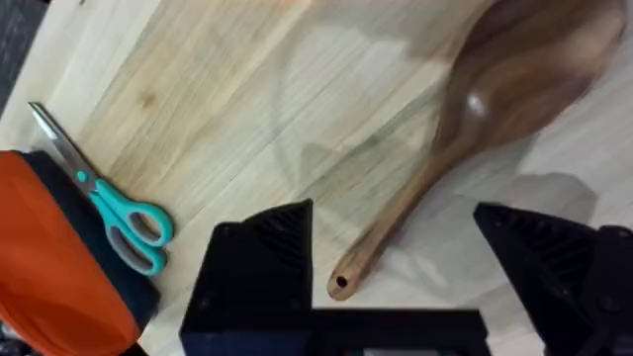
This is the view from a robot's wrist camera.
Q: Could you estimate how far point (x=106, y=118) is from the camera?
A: Approximately 337 millimetres.
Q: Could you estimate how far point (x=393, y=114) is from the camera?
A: Approximately 241 millimetres.
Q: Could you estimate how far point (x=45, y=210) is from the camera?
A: Approximately 351 millimetres.
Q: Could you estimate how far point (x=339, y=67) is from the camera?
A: Approximately 245 millimetres.
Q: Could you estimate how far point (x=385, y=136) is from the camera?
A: Approximately 248 millimetres.
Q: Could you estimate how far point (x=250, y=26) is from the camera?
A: Approximately 259 millimetres.
